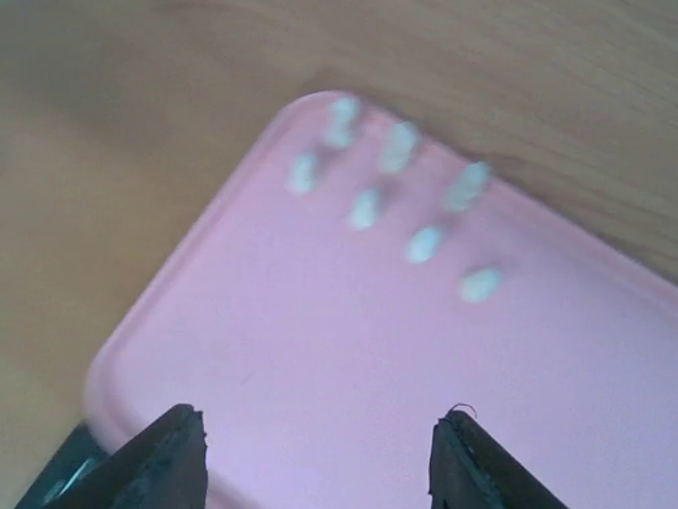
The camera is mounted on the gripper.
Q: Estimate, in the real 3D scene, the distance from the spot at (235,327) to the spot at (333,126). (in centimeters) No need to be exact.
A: 12 cm
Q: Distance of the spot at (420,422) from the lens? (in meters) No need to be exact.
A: 0.26 m
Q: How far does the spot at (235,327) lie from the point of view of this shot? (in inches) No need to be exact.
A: 11 in
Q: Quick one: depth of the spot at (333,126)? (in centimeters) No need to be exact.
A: 30 cm
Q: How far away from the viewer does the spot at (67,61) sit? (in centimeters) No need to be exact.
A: 31 cm
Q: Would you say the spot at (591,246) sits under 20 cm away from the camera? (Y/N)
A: N
